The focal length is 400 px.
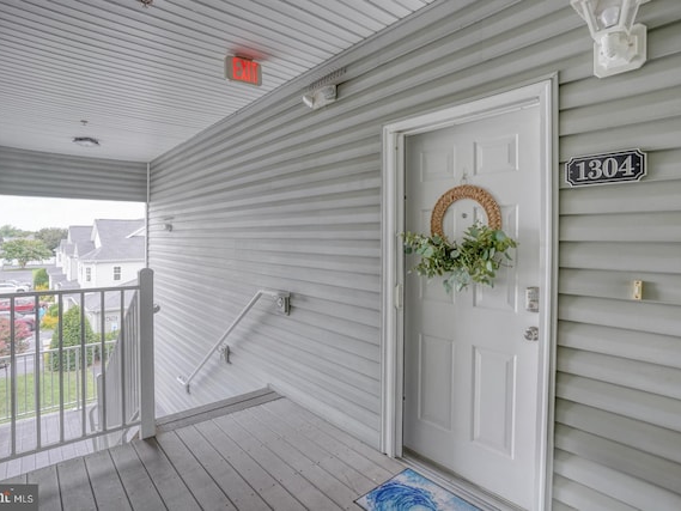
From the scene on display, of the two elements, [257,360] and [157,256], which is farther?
[157,256]

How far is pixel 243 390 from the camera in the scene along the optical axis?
4058 mm

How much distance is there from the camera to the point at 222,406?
3.21 meters

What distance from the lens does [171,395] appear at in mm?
5731

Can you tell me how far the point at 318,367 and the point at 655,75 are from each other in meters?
2.61

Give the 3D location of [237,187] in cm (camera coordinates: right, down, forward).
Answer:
(-108, -72, 418)

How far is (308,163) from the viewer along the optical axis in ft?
10.5

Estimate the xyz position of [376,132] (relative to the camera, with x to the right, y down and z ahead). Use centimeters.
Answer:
(23, -80, 258)

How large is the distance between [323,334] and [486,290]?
1366 millimetres

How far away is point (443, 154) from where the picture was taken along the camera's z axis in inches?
92.3

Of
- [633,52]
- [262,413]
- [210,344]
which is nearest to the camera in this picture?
[633,52]

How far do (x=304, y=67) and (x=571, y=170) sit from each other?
217 centimetres

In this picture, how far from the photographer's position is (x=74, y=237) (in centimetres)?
641

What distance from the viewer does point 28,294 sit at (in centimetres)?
220

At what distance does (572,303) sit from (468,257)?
531 millimetres

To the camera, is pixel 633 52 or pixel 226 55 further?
pixel 226 55

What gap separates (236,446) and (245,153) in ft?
8.91

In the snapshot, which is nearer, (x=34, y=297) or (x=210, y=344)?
(x=34, y=297)

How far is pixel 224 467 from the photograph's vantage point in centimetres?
239

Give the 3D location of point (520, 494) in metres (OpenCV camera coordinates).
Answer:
(0.91, 1.21, 2.02)

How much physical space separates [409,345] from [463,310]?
475 millimetres

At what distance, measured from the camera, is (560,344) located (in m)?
1.75

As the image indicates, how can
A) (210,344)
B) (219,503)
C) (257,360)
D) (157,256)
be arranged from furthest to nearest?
(157,256), (210,344), (257,360), (219,503)
